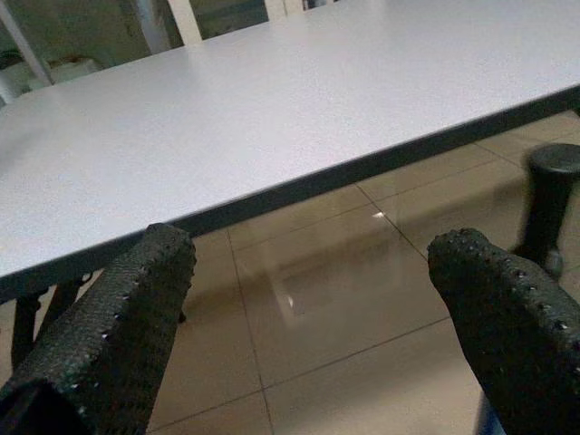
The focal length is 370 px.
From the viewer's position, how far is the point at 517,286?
0.070 metres

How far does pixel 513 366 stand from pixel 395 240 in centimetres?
113.9

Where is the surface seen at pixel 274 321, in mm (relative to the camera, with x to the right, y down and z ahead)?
(-38, 304, 1033)

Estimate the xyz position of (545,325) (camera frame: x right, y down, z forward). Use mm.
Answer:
(44, 19, 62)

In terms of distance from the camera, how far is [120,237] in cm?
20.8

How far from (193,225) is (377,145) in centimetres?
12.0

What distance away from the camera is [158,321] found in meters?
0.076

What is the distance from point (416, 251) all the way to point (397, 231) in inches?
4.19

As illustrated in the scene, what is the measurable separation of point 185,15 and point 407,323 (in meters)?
1.146

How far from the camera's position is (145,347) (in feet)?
0.231

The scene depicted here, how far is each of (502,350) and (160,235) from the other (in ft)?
0.266

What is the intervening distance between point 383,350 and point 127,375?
0.907 m

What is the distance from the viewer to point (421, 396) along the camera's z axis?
2.536ft

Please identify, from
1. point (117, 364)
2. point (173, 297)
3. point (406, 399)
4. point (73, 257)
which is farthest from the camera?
point (406, 399)

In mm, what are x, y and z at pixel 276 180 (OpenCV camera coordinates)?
(-6, -19, 215)

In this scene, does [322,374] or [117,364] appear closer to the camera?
[117,364]

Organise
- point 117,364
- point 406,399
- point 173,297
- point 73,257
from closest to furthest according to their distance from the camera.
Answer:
point 117,364
point 173,297
point 73,257
point 406,399

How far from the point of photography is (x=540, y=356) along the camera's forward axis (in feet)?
0.206

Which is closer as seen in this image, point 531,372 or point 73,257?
point 531,372

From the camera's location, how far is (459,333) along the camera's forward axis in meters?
0.091

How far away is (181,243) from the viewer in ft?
0.304

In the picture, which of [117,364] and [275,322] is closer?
[117,364]

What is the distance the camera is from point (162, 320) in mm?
79
